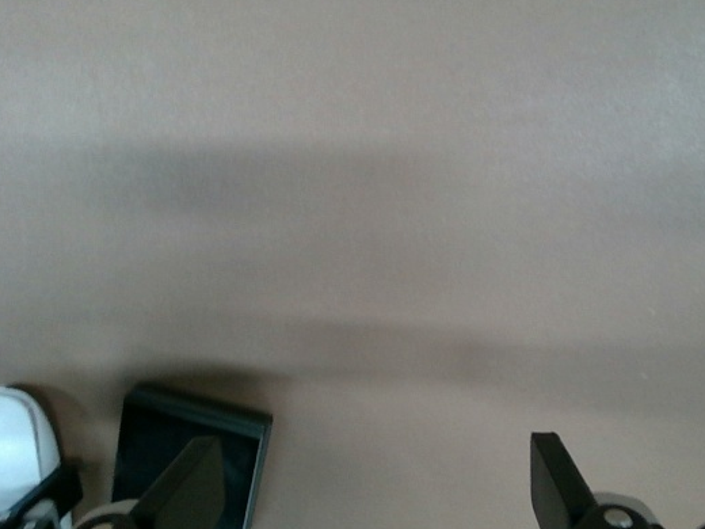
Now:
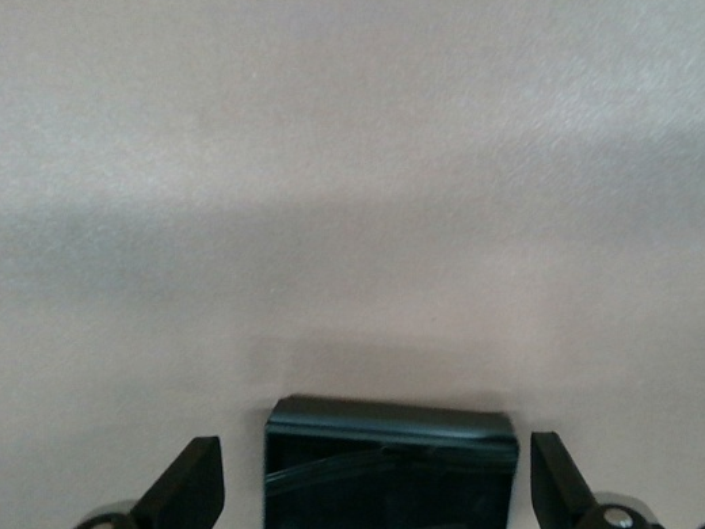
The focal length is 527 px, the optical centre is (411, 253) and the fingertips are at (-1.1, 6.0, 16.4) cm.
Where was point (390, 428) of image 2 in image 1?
[195, 409]
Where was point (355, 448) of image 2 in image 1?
[174, 418]
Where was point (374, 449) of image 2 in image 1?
[184, 421]
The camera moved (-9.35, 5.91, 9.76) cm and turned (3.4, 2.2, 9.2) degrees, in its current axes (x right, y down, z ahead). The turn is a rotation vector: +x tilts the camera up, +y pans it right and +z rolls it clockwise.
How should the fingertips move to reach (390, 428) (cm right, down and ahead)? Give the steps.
Match in image 1: (195, 409)
Lens distortion: small
Corrected for the turn = (195, 409) rotated by (-3.4, -2.2, -9.2) degrees = (198, 482)
Shift in x = 198 − 390 = -192 px
Pixels from centre = 198 − 411 = -213 px
Depth = (focal length × move right − pixels from centre × move ahead) ÷ shift = (527 × (-9.35) − (-213) × 9.76) ÷ (-192) = (-4927.45 − (-2078.88)) ÷ (-192) = -2848.57 ÷ (-192) = 14.8 cm
Right of the camera = (x − centre x) × depth ÷ focal length = (390 − 411) × 14.8 ÷ 527 = -0.6 cm
Down from the camera = (y − centre y) × depth ÷ focal length = (428 − 253) × 14.8 ÷ 527 = 4.9 cm
From the fingertips = (right, down, depth) − fingertips = (-0.6, 4.9, 14.8) − (-1.1, 6.0, 16.4) = (0.5, -1.1, -1.6) cm
Between the fingers? maybe
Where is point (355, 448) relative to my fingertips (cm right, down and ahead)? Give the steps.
Match in image 1: (174, 418)
Lens distortion: small
Corrected for the turn = (174, 418) rotated by (-3.4, -2.2, -9.2) degrees = (177, 495)
Shift in x = 177 − 355 = -178 px
Pixels from centre = 177 − 411 = -234 px
Depth = (focal length × move right − pixels from centre × move ahead) ÷ shift = (527 × (-9.35) − (-234) × 9.76) ÷ (-178) = (-4927.45 − (-2283.84)) ÷ (-178) = -2643.61 ÷ (-178) = 14.9 cm
Right of the camera = (x − centre x) × depth ÷ focal length = (355 − 411) × 14.9 ÷ 527 = -1.6 cm
Down from the camera = (y − centre y) × depth ÷ focal length = (448 − 253) × 14.9 ÷ 527 = 5.5 cm
From the fingertips = (right, down, depth) − fingertips = (-1.6, 5.5, 14.9) − (-1.1, 6.0, 16.4) = (-0.5, -0.5, -1.5) cm
Between the fingers? yes
